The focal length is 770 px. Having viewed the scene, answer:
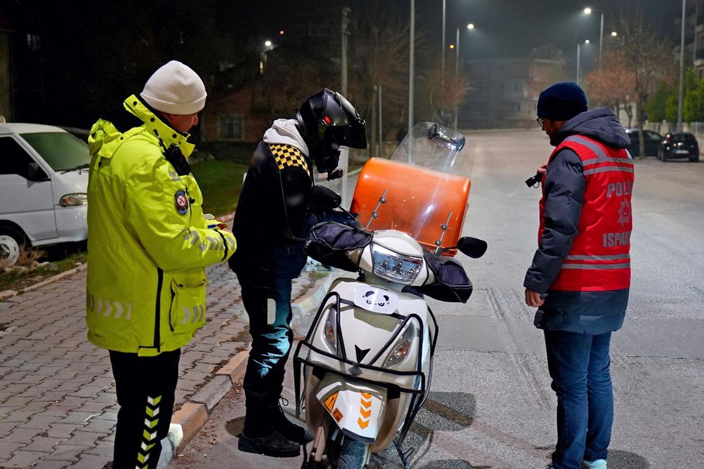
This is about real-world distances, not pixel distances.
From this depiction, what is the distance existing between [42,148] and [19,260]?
1910 millimetres

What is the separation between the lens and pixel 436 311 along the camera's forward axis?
784 cm

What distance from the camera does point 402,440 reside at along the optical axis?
3764mm

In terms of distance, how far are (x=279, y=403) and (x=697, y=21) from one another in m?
83.1

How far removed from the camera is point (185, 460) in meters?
4.28

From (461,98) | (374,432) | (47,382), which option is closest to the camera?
(374,432)

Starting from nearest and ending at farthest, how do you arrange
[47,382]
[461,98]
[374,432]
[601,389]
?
[374,432]
[601,389]
[47,382]
[461,98]

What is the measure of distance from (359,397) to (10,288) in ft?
22.4

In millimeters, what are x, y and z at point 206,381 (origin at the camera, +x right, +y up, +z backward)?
(-1007, -1021, -5379)

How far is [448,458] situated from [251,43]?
5072 centimetres

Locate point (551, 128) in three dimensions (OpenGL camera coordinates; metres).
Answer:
(1.06, 0.56, -4.11)

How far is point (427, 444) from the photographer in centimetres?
457

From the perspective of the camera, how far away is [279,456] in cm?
435

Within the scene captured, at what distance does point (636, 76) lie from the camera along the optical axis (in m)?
49.6

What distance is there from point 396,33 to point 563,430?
151ft

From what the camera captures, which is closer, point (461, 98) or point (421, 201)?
point (421, 201)

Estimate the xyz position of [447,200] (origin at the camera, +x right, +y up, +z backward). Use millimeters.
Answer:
(503, 180, -4082)

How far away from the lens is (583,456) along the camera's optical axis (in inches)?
162

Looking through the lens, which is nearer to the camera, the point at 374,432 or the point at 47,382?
the point at 374,432

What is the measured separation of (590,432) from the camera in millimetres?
4070

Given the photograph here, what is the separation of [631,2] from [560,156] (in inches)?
2673

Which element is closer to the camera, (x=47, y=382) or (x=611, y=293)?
(x=611, y=293)

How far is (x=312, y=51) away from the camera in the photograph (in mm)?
49500
